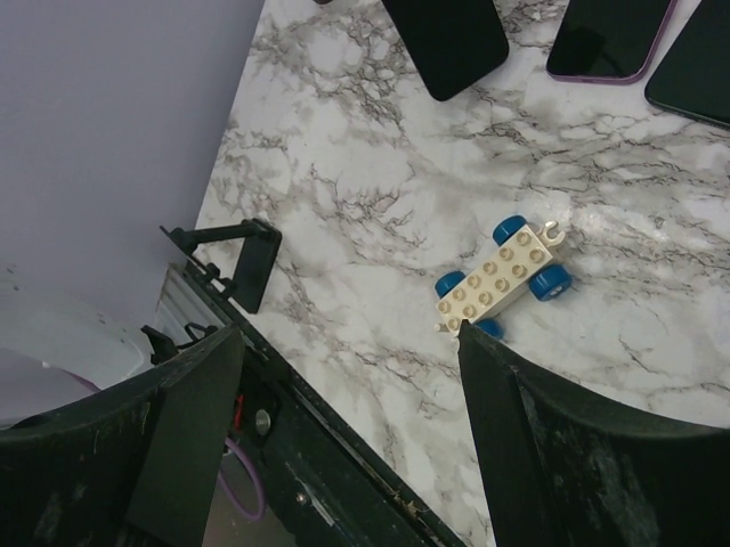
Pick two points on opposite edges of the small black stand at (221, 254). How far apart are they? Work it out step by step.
Actual size ≈ 12.3 cm
Edge pixels: (169, 237), (270, 271)
Apparent size = √((270 − 169)² + (271 − 237)²) = 107 px
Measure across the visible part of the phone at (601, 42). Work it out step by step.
Actual size ≈ 7.0 cm
Edge pixels: (554, 42), (658, 42)
Apparent size = 658 − 554 = 104 px
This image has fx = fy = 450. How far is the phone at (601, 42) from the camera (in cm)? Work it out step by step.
Depth = focal length × actual size ÷ apparent size = 450 × 7.0 ÷ 104 = 30.3 cm
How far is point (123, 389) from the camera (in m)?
0.093
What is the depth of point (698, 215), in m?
0.265
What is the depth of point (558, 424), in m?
0.072
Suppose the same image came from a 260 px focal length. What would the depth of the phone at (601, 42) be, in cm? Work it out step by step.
Depth = focal length × actual size ÷ apparent size = 260 × 7.0 ÷ 104 = 17.5 cm
